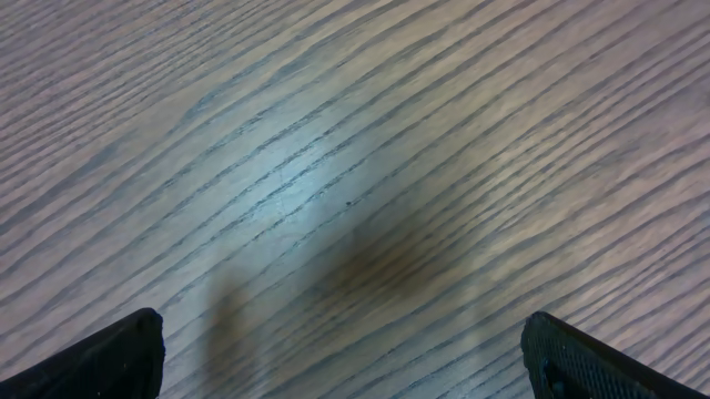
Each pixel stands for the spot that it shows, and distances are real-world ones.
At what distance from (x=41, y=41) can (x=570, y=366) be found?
8.68 inches

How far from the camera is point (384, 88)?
0.510 ft

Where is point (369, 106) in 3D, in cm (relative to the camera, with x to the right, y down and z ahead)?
(0.8, -3.9, 15.5)

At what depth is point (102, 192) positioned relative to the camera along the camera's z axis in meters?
0.148

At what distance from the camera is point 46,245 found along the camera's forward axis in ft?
0.477

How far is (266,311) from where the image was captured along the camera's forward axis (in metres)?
0.146

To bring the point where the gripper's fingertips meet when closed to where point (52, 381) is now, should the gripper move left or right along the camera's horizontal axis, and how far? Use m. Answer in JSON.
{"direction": "left", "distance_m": 0.050}

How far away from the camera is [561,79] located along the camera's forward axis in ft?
0.519

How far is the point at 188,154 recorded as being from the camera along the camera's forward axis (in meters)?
0.150

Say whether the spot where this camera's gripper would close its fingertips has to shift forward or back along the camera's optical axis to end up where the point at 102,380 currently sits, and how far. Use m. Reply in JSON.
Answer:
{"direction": "back", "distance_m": 0.024}

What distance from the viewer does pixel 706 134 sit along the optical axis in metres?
0.158

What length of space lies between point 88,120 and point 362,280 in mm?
133

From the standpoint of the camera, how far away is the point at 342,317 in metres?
0.147

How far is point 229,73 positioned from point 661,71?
0.192 meters

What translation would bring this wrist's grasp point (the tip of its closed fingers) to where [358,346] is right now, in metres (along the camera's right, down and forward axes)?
(0.003, 0.025, 0.051)

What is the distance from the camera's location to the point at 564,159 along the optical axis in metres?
0.155

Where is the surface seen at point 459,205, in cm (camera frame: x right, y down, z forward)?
(4.6, 0.3, 15.2)

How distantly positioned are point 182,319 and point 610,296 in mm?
178

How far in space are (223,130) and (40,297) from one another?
0.099 metres

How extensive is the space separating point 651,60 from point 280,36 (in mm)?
166

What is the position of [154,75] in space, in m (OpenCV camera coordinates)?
(-0.084, -0.052, 0.153)

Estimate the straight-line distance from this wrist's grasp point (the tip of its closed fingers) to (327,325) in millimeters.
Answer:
55
